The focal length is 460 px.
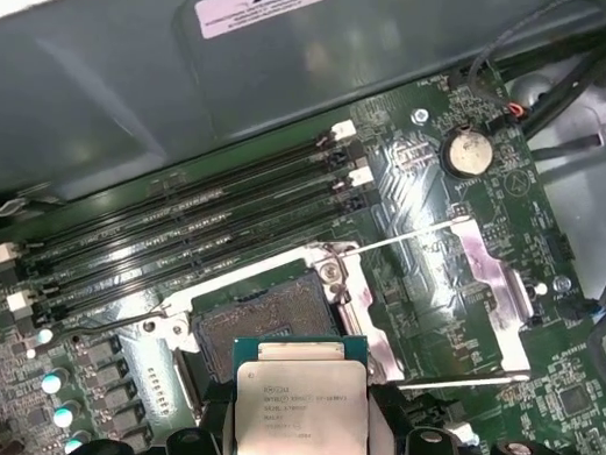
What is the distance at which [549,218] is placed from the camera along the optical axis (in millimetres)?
221

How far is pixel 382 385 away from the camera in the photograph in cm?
14.4

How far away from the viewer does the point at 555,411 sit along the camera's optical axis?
21.8 cm

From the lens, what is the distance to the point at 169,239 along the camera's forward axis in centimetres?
20.0

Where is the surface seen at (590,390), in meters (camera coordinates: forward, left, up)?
(0.220, -0.133, -0.076)

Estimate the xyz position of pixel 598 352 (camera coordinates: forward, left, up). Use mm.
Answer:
(207, -129, -54)

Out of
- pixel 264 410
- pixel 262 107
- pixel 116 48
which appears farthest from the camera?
pixel 262 107

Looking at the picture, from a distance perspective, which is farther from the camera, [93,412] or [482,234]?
[482,234]

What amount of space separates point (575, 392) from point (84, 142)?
234mm

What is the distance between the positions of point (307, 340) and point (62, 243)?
118 mm

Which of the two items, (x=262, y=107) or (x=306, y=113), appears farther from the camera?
(x=306, y=113)

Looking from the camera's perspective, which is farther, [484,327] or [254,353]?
[484,327]

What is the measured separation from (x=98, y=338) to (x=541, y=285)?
0.196m

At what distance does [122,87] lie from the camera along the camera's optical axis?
11.3cm

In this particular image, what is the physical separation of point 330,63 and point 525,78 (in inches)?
5.29

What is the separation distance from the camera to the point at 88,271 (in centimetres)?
19.5

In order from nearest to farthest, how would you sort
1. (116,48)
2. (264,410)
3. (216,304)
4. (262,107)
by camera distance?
(116,48) < (264,410) < (262,107) < (216,304)

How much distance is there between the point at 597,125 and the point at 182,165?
0.211 m

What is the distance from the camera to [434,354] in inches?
8.37

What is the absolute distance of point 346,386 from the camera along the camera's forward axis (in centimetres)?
14.5

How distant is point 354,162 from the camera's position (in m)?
0.196

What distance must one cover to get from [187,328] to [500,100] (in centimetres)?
16.7

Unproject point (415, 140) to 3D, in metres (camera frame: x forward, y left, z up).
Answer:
(0.215, -0.052, 0.040)
